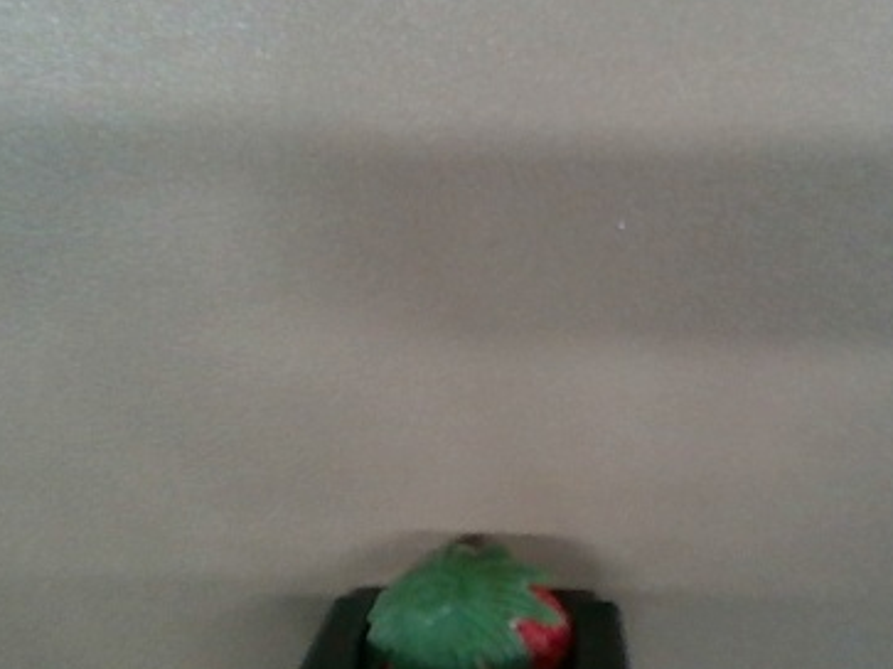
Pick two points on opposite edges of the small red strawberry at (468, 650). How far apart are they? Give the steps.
Physical size ≈ 2.9 cm
Opposite edges: (375, 650), (569, 650)
Size in pixels = 569 − 375 = 194 px
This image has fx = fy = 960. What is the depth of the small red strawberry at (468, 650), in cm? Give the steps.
Depth = focal length × physical size / size in pixels = 960 × 2.9 / 194 = 14.4 cm
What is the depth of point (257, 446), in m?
0.149
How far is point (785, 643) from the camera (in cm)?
15.8
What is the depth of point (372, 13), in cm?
13.2
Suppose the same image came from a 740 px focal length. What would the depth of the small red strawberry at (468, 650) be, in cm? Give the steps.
Depth = focal length × physical size / size in pixels = 740 × 2.9 / 194 = 11.1 cm
